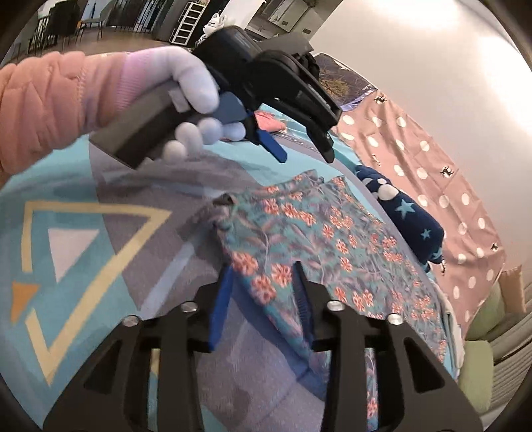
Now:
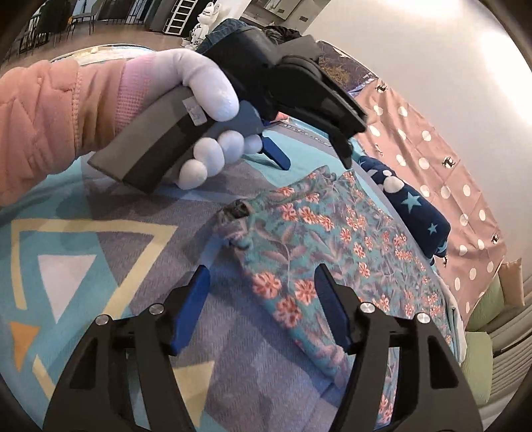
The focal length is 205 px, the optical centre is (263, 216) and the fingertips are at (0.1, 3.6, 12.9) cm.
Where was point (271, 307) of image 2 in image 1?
[247, 283]
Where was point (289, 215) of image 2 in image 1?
[271, 209]
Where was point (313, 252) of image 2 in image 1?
[292, 242]
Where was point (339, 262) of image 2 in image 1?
[319, 254]
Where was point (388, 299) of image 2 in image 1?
[372, 295]
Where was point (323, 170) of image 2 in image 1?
[310, 173]
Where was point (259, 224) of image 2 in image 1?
[241, 213]
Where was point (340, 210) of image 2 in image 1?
[324, 209]
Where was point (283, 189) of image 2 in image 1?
[268, 188]
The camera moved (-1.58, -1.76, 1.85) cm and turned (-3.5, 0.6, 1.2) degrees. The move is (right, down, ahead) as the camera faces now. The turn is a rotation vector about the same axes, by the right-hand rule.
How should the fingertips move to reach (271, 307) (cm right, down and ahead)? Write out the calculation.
Same point in image 1: (247, 283)
Lens distortion: too large to triangulate
Depth by eye ≈ 11.0 cm
Right of the camera ≈ 0.5 cm
Down from the camera ≈ 5.3 cm
From the fingertips = (right, down, depth) - fingertips = (0.5, 5.3, 11.0) - (0.1, 3.6, 12.9) = (0.4, 1.7, -1.9) cm
Would closing now pinch that exact spot? maybe
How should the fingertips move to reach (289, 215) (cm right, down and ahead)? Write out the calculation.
Same point in image 1: (271, 209)
Lens distortion: small
With the camera's turn undone = (271, 209) rotated by (3.5, -0.6, -1.2) degrees = (269, 196)
Disparity in x = 269 - 289 = -20 px
Pixels from centre = 269 - 263 = 6 px
Depth = (focal length × move right - pixels from centre × move ahead) / disparity = (205 × (-1.58) - 6 × 1.85) / (-20) = (-323.9 - 11.1) / (-20) = -335 / (-20) = 16.8 cm
Right of the camera = (x - centre x) × depth / focal length = (289 - 263) × 16.8 / 205 = 2.1 cm
Down from the camera = (y - centre y) × depth / focal length = (215 - 216) × 16.8 / 205 = -0.1 cm
From the fingertips = (right, down, depth) - fingertips = (2.1, -0.1, 16.8) - (0.1, 3.6, 12.9) = (2.0, -3.7, 3.9) cm
Would closing now pinch that exact spot? no
